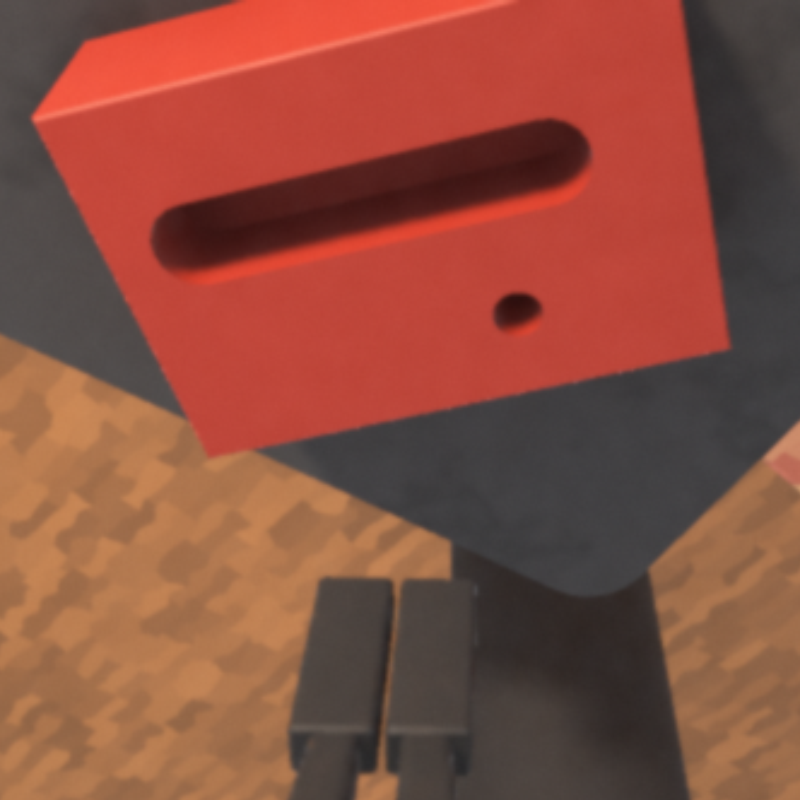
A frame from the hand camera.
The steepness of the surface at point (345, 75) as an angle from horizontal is 0 deg.
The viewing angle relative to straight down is 37 deg.
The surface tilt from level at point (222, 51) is 90 deg.
